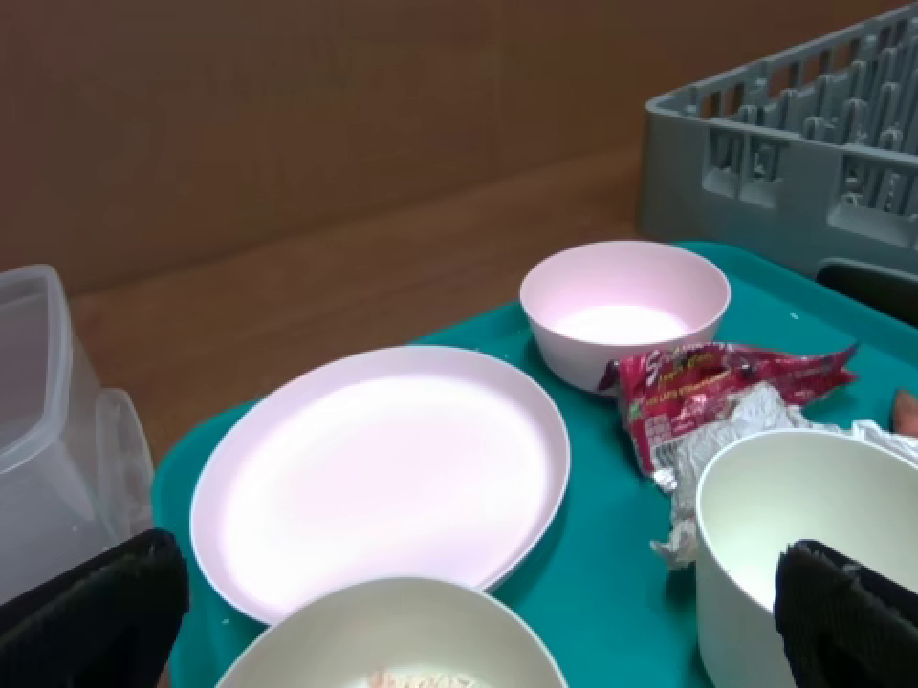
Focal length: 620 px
- how much left or right till im lined up with the smooth white cup at (x=624, y=299)
- Right: 0.093 metres
- From the wrist cam's point of view, where is the teal tray at (x=593, y=593) relative to the gripper's aim, horizontally and vertically?
- Right: 0.047 metres; down: 0.137 metres
- Should the hand be moved left or right to match up with the plate at (x=387, y=474)?
- Left
- How far forward, along the gripper's axis, is the plate at (x=387, y=474) from the tips of the jaws?
- 0.190 metres
- Along the approach direction, how far is the teal tray at (x=593, y=593) past the fingertips?
- 0.118 metres
- How far is the smooth white cup at (x=624, y=299) in front of your fingers, counting only the direction they point?
- 0.315 metres
